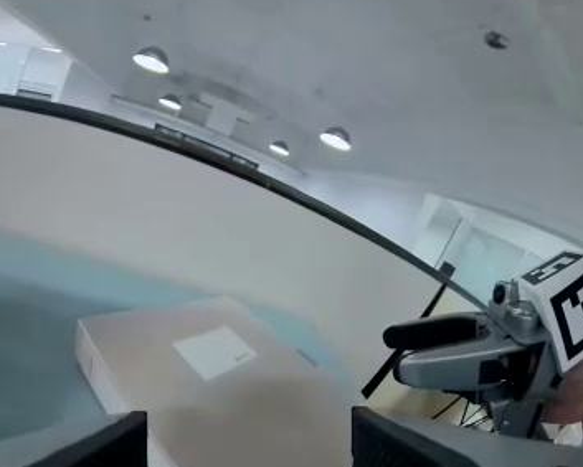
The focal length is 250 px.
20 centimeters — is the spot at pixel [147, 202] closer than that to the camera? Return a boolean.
false

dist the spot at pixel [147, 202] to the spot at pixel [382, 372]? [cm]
92.8

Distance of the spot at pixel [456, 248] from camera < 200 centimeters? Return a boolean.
false

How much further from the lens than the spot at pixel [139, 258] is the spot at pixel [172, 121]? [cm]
584.8

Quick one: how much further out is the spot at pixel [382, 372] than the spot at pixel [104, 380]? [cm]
67.7

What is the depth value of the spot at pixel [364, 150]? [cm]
517.5

